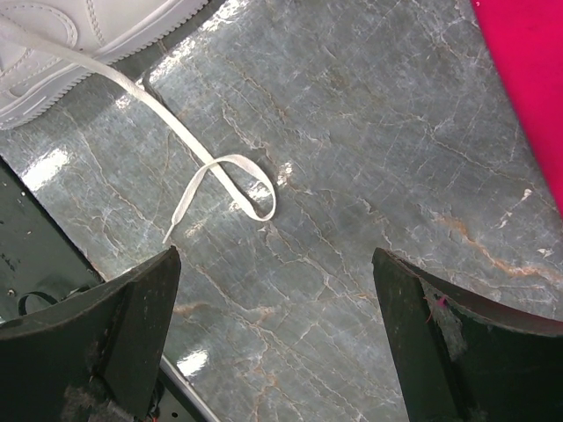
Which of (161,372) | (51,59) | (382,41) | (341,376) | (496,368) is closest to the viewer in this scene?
(496,368)

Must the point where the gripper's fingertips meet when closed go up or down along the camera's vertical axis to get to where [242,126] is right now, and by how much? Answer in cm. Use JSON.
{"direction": "up", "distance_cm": 8.2}

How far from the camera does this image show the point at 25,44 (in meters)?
0.180

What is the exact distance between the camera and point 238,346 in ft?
1.002

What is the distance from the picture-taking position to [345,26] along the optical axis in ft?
0.715

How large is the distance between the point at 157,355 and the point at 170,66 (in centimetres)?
19.5

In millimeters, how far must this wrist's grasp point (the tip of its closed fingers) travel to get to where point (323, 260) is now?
127

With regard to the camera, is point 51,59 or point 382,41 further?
point 382,41

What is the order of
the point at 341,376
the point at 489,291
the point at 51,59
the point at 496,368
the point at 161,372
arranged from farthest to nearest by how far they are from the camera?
the point at 161,372
the point at 341,376
the point at 489,291
the point at 51,59
the point at 496,368

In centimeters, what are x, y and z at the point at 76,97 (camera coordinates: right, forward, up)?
(-15.1, 25.4, 8.6)

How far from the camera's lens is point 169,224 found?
27.7cm

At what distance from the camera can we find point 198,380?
0.324 m

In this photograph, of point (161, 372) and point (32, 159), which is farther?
point (161, 372)

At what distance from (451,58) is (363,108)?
0.201 feet

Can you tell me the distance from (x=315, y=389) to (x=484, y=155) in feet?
0.786

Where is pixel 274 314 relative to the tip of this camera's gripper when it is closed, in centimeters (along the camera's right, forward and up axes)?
(-0.3, 14.1, -6.6)

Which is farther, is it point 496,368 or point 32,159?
point 32,159

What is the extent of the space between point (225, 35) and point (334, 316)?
0.227 metres

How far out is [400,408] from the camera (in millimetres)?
304

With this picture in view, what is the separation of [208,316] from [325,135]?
0.597 ft

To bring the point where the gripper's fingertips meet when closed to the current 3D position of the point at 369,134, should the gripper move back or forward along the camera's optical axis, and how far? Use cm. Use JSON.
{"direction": "forward", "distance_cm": 8.7}

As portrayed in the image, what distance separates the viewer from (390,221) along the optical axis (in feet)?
0.831

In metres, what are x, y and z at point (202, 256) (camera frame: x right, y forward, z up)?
(-0.063, 0.282, -0.036)

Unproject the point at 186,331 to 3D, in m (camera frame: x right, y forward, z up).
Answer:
(-0.083, 0.307, -0.107)

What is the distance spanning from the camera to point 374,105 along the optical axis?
0.755 ft

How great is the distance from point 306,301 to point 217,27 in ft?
0.702

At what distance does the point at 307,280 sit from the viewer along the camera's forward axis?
10.90 inches
